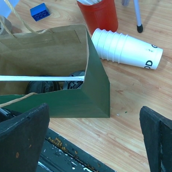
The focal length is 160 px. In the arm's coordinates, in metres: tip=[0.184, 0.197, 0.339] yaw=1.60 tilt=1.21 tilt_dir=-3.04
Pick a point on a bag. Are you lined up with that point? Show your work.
Bag: at (67, 106)
Spot straight below the gripper: (121, 130)
Offset right in the picture ≈ -0.098 m
Offset up in the picture ≈ 0.039 m
Picture right, in the arm's axes = (cos(yaw), sin(yaw)) = (cos(1.60), sin(1.60)) = (-0.029, 1.000)
Picture up, in the arm's axes = (-sin(yaw), cos(yaw)) = (-1.000, -0.029)
Move = offset right × picture right + offset up × picture up = -0.098 × (-0.029, 1.000) + 0.039 × (-1.000, -0.029) = (-0.036, -0.099) m
Target = tip + move = (0.184, 0.197) + (-0.036, -0.099) = (0.148, 0.098) m
Distance to move = √((-0.036)² + (-0.099)²) = 0.105 m
Lined up (within 0.02 m)? 0.105 ≥ 0.02, so no
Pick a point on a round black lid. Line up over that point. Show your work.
Round black lid: at (42, 86)
Spot straight below the gripper: (121, 130)
Offset right in the picture ≈ -0.184 m
Offset up in the picture ≈ 0.098 m
Picture right, in the arm's axes = (cos(yaw), sin(yaw)) = (cos(1.60), sin(1.60)) = (-0.029, 1.000)
Picture up, in the arm's axes = (-sin(yaw), cos(yaw)) = (-1.000, -0.029)
Move = offset right × picture right + offset up × picture up = -0.184 × (-0.029, 1.000) + 0.098 × (-1.000, -0.029) = (-0.093, -0.187) m
Target = tip + move = (0.184, 0.197) + (-0.093, -0.187) = (0.091, 0.010) m
Distance to move = √((-0.093)² + (-0.187)²) = 0.209 m
Already lined up (within 0.02 m)? 0.209 ≥ 0.02, so no
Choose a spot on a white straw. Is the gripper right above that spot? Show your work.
White straw: at (19, 78)
Spot straight below the gripper: (121, 130)
Offset right in the picture ≈ -0.179 m
Offset up in the picture ≈ 0.084 m
Picture right, in the arm's axes = (cos(yaw), sin(yaw)) = (cos(1.60), sin(1.60)) = (-0.029, 1.000)
Picture up, in the arm's axes = (-sin(yaw), cos(yaw)) = (-1.000, -0.029)
Move = offset right × picture right + offset up × picture up = -0.179 × (-0.029, 1.000) + 0.084 × (-1.000, -0.029) = (-0.079, -0.181) m
Target = tip + move = (0.184, 0.197) + (-0.079, -0.181) = (0.105, 0.016) m
Distance to move = √((-0.079)² + (-0.181)²) = 0.197 m
Lined up (within 0.02 m)? 0.197 ≥ 0.02, so no
